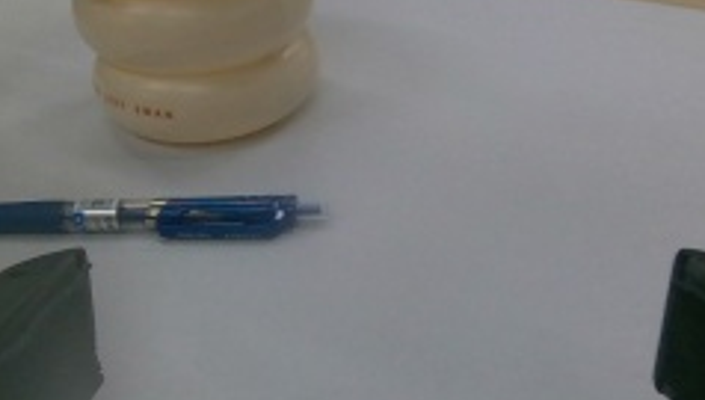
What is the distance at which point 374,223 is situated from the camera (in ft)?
0.754

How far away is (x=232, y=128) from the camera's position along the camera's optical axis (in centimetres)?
26.9

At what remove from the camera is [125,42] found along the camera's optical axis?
24.5 cm

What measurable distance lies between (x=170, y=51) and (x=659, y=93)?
0.214m

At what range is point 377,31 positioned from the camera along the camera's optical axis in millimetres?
368

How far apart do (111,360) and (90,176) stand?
0.341ft

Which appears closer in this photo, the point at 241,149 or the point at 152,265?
the point at 152,265

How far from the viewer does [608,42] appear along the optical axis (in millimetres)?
343

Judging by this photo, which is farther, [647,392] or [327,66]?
[327,66]

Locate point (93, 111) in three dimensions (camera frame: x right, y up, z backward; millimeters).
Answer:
(-125, 43, -306)

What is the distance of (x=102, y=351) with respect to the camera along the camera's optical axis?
18.4 centimetres

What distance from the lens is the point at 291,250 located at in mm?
219

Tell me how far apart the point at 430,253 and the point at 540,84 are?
5.26 inches

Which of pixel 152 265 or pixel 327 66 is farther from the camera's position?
pixel 327 66

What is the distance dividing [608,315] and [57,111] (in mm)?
259

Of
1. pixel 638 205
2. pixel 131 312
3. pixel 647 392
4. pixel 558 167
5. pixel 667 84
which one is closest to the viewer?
pixel 647 392

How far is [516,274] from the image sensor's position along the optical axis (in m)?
0.207

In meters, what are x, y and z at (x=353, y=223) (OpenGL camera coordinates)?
(0.000, -0.009, -0.230)

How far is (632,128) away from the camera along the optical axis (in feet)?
0.905

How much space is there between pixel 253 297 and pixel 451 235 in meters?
0.071

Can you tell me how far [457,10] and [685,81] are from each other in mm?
135

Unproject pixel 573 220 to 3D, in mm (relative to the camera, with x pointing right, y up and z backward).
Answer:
(76, -7, -228)

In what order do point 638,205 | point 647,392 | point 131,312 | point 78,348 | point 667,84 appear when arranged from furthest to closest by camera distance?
point 667,84 > point 638,205 > point 131,312 > point 647,392 > point 78,348
